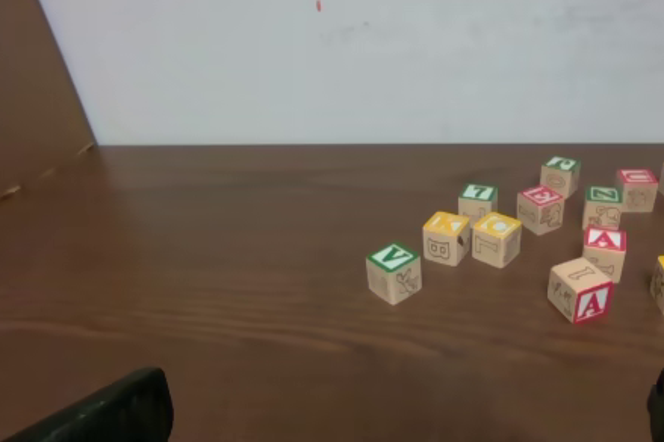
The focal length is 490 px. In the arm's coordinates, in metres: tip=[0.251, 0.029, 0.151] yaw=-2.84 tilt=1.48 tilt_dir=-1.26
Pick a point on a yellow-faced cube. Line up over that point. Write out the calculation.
Yellow-faced cube: at (498, 229)
Going straight down, the gripper lands: below the picture
Gap right in the picture ≈ 0.066 m
Gap up in the picture ≈ 0.264 m
Picture right, in the arm's axes = (cos(yaw), sin(yaw)) = (cos(-2.84), sin(-2.84)) = (-0.955, -0.297)
Picture up, in the arm's axes = (-sin(yaw), cos(yaw)) = (0.297, -0.955)
Move = gap right × picture right + gap up × picture up = 0.066 × (-0.955, -0.297) + 0.264 × (0.297, -0.955) = (0.015, -0.272) m
Target = tip + move = (0.251, 0.029) + (0.015, -0.272) = (0.266, -0.243) m
Distance to move = √(0.015² + (-0.272)²) = 0.272 m
Lined up before moving (within 0.02 m)? 0.272 ≥ 0.02, so no
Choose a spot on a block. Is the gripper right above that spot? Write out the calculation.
Block: at (581, 286)
Going straight down, the gripper lands: below the picture
Gap right in the picture ≈ 0.110 m
Gap up in the picture ≈ 0.191 m
Picture right, in the arm's axes = (cos(yaw), sin(yaw)) = (cos(-2.84), sin(-2.84)) = (-0.955, -0.297)
Picture up, in the arm's axes = (-sin(yaw), cos(yaw)) = (0.297, -0.955)
Move = gap right × picture right + gap up × picture up = 0.110 × (-0.955, -0.297) + 0.191 × (0.297, -0.955) = (-0.048, -0.215) m
Target = tip + move = (0.251, 0.029) + (-0.048, -0.215) = (0.203, -0.186) m
Distance to move = √((-0.048)² + (-0.215)²) = 0.220 m
Lined up (within 0.02 m)? 0.220 ≥ 0.02, so no
